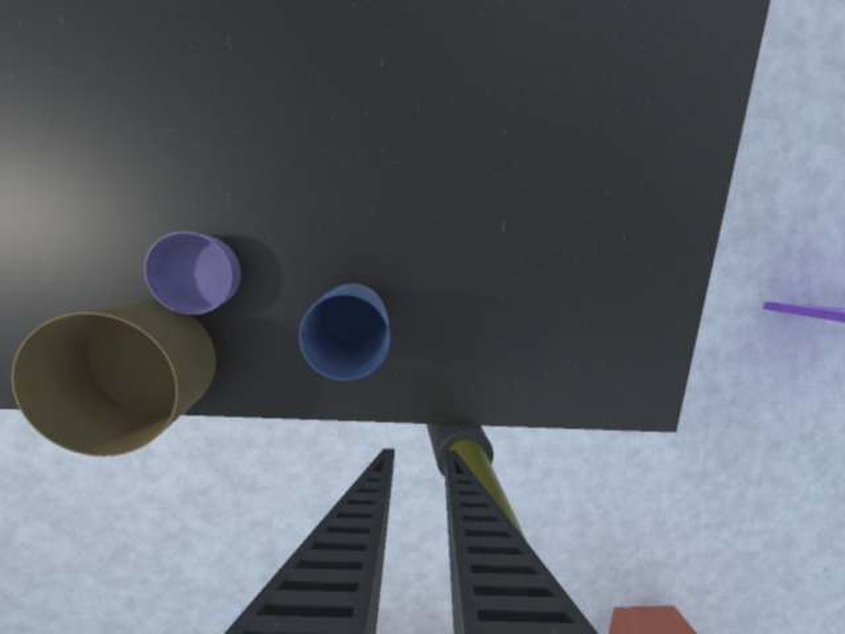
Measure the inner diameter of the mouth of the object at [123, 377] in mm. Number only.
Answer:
163
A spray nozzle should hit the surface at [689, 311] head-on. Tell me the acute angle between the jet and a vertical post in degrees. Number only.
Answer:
0
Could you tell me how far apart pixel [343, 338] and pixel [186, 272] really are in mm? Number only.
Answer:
223
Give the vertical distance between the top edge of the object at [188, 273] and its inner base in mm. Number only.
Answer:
36
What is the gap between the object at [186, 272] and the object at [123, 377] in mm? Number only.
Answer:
7
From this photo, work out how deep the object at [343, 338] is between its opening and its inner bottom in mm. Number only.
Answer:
143
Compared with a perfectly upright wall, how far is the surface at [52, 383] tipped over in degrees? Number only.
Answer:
1
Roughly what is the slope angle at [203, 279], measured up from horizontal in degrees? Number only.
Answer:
0
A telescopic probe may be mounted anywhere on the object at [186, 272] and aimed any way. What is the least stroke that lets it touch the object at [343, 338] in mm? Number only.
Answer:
110
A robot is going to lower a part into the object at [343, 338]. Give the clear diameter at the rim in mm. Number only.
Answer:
90
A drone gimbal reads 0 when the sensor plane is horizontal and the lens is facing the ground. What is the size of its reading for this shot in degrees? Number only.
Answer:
12
